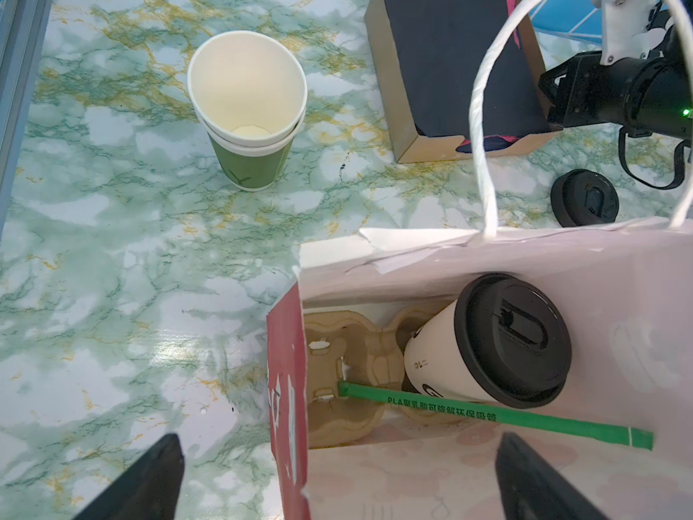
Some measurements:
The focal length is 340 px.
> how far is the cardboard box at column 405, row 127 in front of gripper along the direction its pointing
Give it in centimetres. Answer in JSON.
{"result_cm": 35.7}
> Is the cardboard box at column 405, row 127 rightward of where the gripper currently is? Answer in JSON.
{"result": true}
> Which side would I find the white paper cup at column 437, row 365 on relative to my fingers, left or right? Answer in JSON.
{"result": "right"}
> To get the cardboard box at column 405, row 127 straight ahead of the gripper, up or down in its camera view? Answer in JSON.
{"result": "up"}
